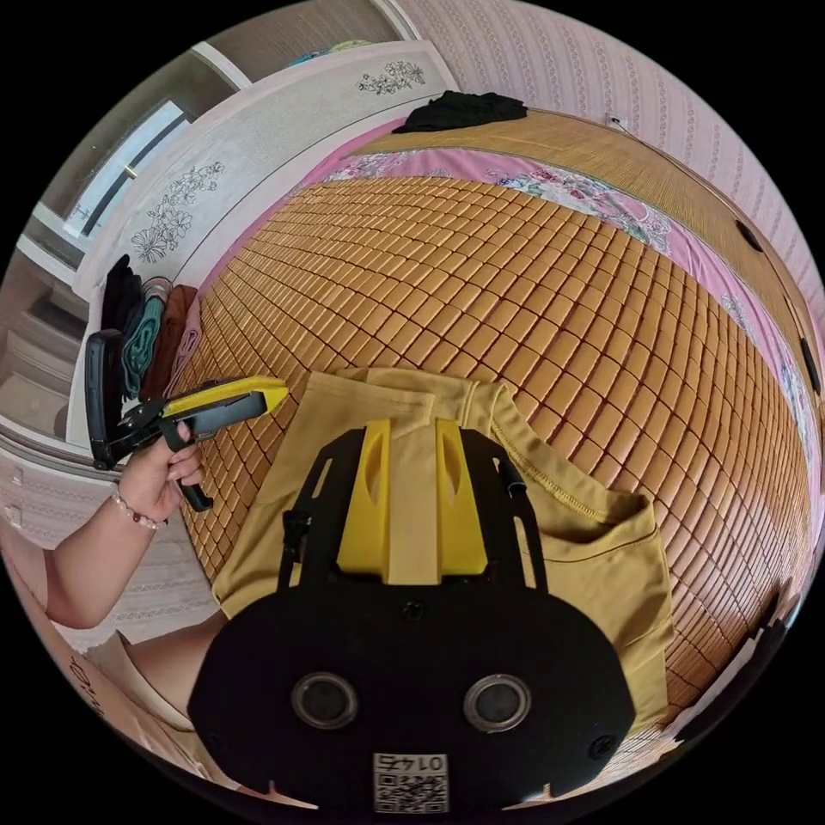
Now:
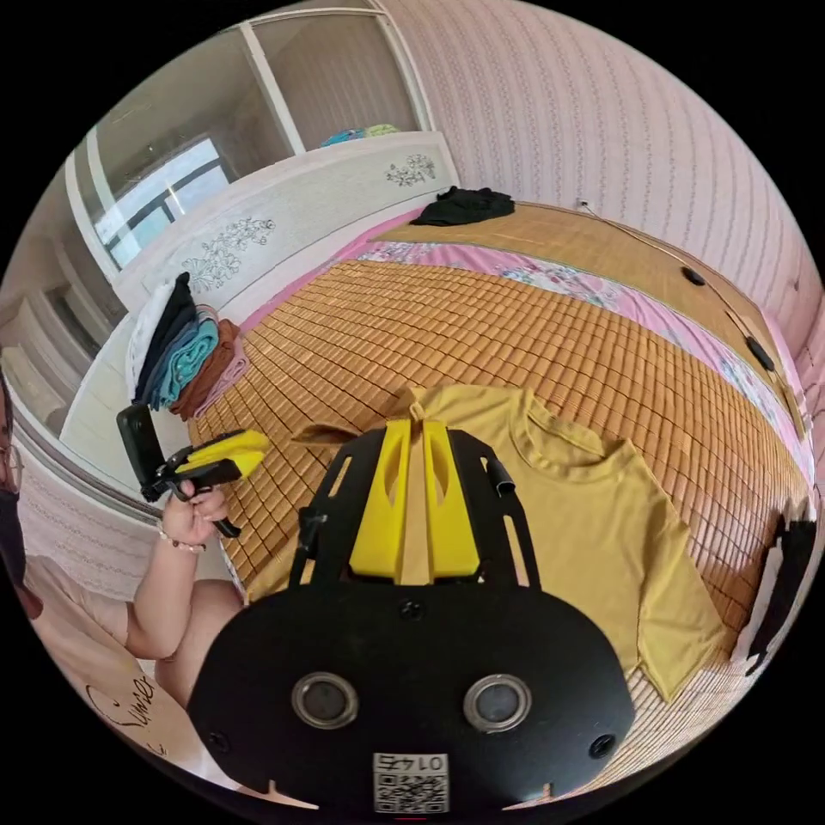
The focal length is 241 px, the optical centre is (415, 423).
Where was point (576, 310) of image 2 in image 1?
[607, 242]
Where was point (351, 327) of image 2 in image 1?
[291, 275]
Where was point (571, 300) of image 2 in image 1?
[601, 225]
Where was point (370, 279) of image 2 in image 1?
[328, 204]
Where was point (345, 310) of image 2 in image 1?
[292, 250]
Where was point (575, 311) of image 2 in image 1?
[606, 243]
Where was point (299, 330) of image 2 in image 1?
[246, 283]
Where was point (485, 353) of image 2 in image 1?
[452, 307]
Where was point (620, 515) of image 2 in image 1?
[599, 594]
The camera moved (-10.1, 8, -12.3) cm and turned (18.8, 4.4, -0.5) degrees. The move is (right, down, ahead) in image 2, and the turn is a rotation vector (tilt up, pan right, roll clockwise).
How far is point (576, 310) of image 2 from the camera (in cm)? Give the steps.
Match in image 1: (607, 242)
Lens distortion: too large to triangulate
Estimated depth ≈ 41.5 cm
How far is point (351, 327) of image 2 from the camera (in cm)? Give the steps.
Match in image 1: (291, 275)
Lens distortion: too large to triangulate
Estimated depth ≈ 52.9 cm
